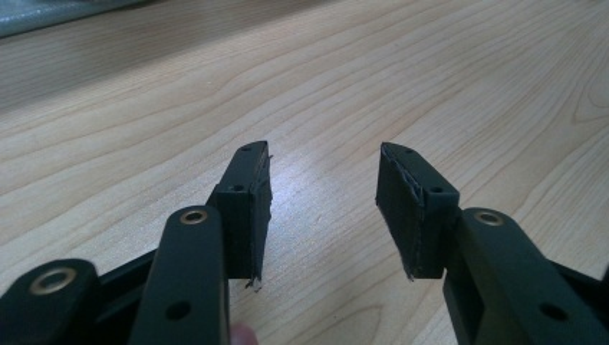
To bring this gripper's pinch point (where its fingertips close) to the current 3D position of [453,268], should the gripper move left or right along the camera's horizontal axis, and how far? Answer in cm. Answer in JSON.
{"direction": "right", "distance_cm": 3.2}

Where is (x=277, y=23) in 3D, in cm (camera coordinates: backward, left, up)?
(-18.8, 1.6, 9.0)

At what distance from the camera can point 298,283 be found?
0.393 ft

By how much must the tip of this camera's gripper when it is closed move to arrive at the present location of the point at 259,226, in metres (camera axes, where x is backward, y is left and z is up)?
(0.020, 0.017, -0.020)

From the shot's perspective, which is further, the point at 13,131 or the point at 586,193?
the point at 586,193

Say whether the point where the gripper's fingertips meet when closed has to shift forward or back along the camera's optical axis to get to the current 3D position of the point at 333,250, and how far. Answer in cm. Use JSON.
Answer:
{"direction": "forward", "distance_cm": 2.1}

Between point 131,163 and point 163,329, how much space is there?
0.330ft

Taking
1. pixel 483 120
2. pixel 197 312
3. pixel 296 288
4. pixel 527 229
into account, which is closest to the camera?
pixel 197 312

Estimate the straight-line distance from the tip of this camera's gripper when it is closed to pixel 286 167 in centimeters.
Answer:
3.7

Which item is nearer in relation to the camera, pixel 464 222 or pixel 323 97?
pixel 464 222

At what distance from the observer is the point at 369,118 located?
166 mm

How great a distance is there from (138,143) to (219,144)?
1.34 inches

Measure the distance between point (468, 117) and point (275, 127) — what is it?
4.49 inches

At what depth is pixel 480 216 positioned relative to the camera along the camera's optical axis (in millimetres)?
74

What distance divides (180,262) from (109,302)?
0.018m

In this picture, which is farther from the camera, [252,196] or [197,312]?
[252,196]

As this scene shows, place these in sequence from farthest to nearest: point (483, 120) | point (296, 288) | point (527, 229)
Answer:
point (483, 120) > point (527, 229) > point (296, 288)

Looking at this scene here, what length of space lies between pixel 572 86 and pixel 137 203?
10.85 inches

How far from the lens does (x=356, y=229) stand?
5.31 inches

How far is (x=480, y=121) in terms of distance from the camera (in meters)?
0.180

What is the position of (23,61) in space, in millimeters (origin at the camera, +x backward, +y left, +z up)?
(-143, 130, 52)

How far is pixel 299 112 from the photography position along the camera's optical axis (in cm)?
15.9

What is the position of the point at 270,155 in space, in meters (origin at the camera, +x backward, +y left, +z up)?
(-0.144, 0.016, 0.008)

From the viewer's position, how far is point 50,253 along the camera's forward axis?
109mm

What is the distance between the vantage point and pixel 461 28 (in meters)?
0.222

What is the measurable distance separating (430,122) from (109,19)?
0.597 feet

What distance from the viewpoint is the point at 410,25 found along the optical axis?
21.2 cm
